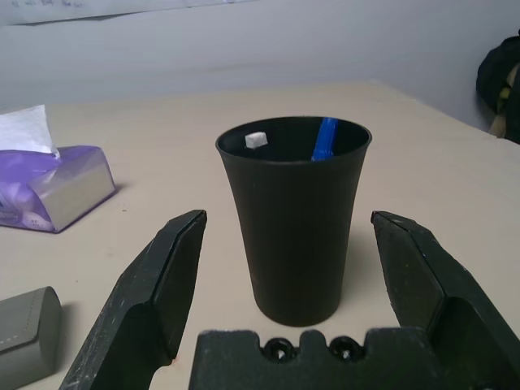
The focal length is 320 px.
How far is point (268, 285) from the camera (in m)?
0.18
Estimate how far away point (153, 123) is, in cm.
71.7
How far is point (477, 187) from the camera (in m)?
0.34
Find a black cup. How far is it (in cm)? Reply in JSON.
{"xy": [293, 199], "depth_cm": 14.7}
